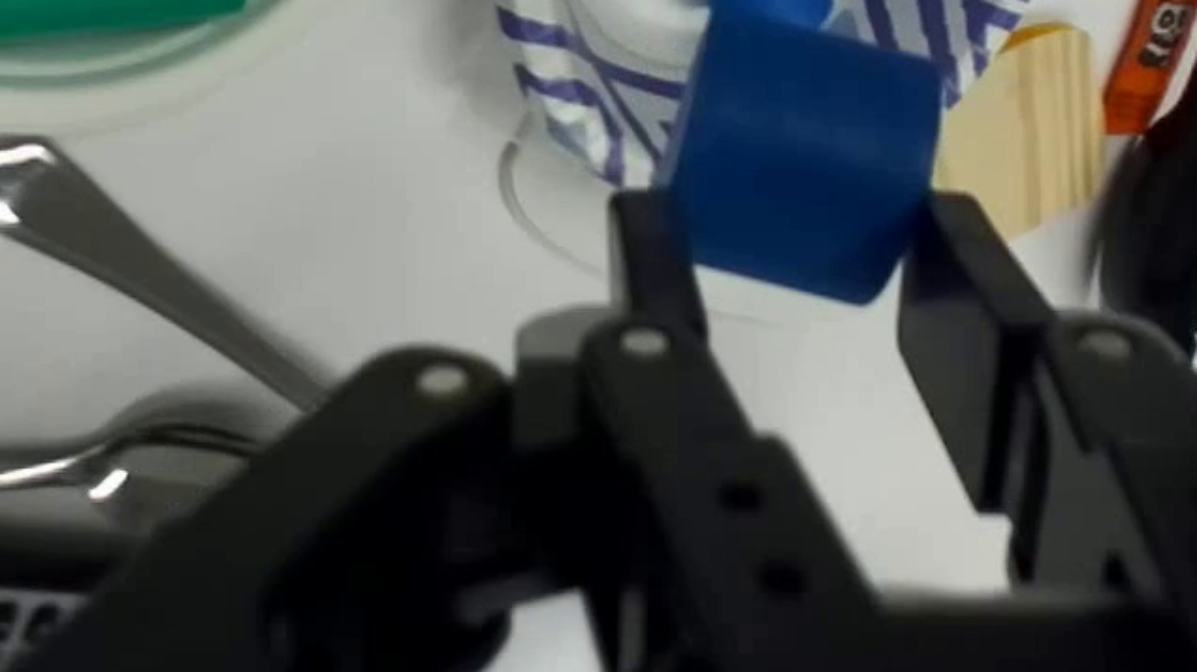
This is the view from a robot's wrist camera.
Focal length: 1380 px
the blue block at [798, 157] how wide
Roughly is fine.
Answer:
Probably around 3 centimeters.
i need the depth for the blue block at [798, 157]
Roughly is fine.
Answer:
About 17 centimeters.
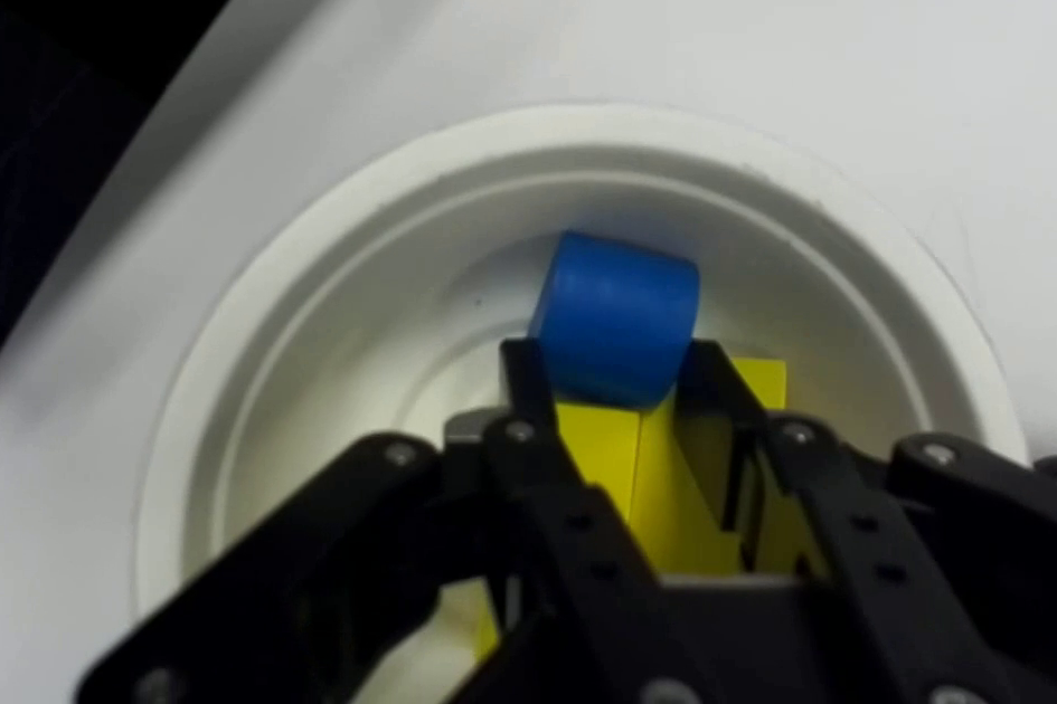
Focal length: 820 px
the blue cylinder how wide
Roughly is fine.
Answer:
Probably around 3 centimeters.
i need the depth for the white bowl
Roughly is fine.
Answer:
About 17 centimeters.
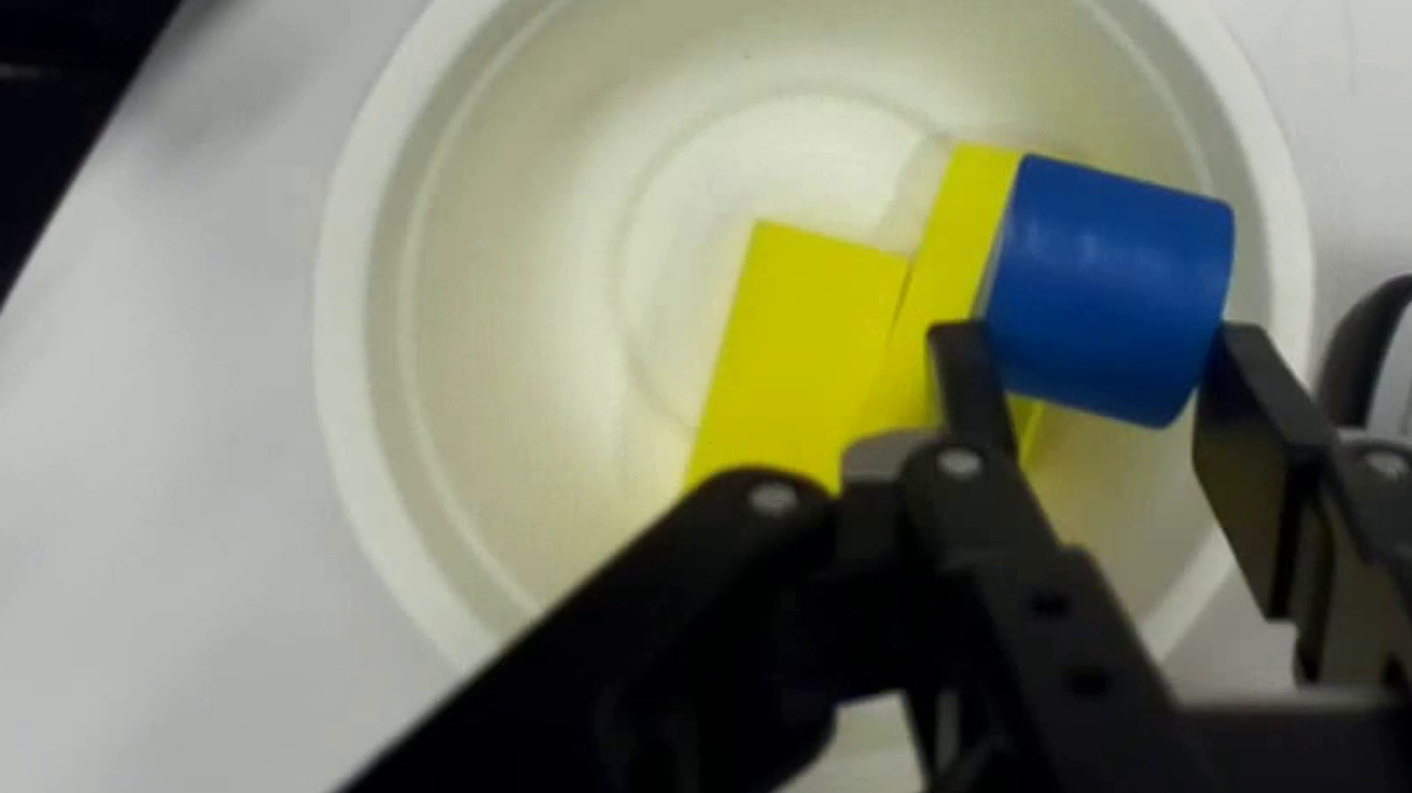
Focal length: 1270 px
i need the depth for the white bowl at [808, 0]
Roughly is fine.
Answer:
About 23 centimeters.
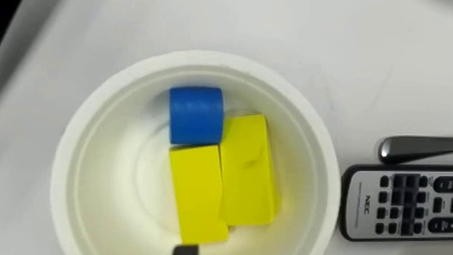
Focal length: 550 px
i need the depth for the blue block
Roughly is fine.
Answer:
About 31 centimeters.
